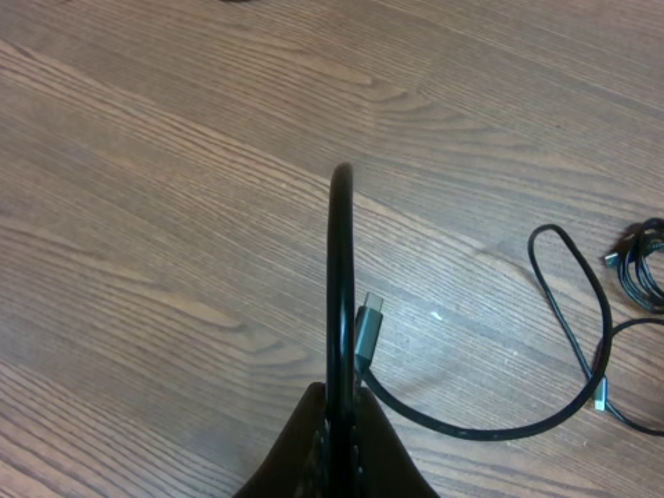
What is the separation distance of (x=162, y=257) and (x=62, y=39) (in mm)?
271

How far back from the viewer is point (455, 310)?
1.381 ft

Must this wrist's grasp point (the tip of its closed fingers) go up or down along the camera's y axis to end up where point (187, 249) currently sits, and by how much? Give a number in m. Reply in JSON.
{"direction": "up", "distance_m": 0.033}

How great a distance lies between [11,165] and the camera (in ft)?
1.513

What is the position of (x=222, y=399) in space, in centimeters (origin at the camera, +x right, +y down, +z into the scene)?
(-10.0, 13.7, 41.1)

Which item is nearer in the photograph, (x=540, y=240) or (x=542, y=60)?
(x=540, y=240)

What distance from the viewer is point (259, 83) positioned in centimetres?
47.3

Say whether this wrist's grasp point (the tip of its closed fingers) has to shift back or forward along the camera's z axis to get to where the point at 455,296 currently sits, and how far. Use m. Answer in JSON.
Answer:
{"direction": "forward", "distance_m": 0.328}

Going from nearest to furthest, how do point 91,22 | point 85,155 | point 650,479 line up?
1. point 650,479
2. point 85,155
3. point 91,22

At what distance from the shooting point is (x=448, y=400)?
0.405m

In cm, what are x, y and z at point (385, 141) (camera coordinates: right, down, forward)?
(5.4, -10.9, 45.6)

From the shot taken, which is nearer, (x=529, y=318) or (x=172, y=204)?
(x=529, y=318)

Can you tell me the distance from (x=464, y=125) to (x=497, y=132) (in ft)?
0.114

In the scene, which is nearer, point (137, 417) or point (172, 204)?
point (137, 417)

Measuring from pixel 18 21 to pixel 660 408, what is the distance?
2.489 feet

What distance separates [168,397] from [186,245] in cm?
14.2

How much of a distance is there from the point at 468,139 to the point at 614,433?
309 mm

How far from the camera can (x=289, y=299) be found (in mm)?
427

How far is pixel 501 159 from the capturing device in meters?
0.450

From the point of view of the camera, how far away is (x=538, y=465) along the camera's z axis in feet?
1.287

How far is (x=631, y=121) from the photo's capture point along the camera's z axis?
1.491 ft

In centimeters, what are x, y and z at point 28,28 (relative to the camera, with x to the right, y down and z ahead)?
(-32.9, -23.9, 49.3)

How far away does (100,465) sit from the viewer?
40.2cm

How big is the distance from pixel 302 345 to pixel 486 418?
0.180 m

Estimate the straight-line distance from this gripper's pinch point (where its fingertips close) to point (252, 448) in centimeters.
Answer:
34.6

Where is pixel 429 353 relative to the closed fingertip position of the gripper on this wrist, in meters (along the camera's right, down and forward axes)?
(0.089, 0.063, 0.319)

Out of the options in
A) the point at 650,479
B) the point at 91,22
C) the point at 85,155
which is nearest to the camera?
the point at 650,479
